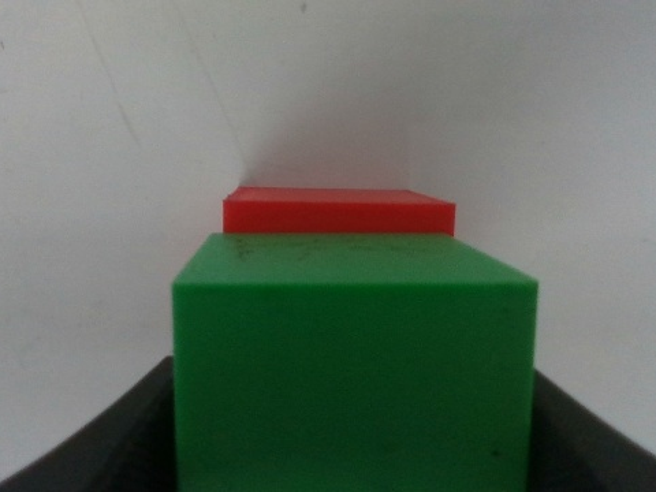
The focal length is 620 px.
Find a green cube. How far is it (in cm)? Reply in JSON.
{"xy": [354, 335], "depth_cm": 8.9}
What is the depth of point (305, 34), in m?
0.172
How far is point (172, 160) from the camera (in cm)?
17.4
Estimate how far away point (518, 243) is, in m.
0.184
